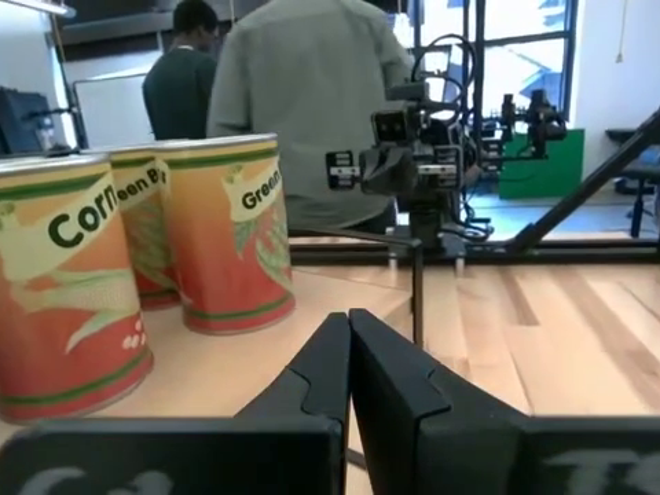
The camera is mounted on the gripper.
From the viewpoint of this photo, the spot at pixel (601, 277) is 66.7 cm away.
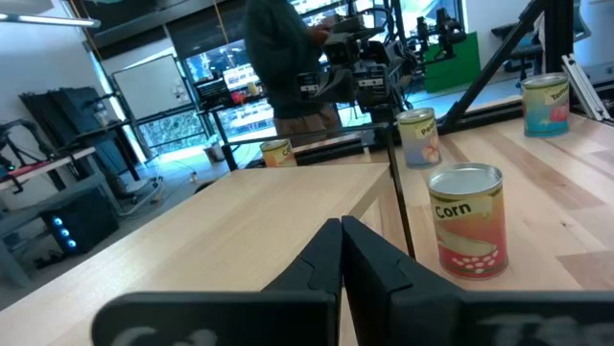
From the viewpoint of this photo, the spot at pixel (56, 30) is 422.6 cm away.
